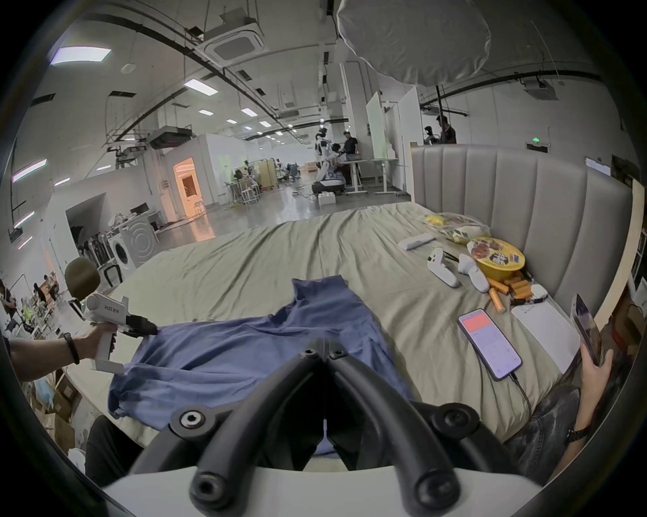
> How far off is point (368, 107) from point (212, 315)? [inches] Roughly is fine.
About 193 inches apart.
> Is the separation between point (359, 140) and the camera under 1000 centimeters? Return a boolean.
true
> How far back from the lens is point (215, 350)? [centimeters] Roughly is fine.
Estimated at 33 centimeters.
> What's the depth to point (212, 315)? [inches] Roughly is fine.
Roughly 18 inches.
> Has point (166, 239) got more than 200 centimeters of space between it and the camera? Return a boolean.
true
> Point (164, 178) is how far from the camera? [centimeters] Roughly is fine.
Around 526 centimeters.
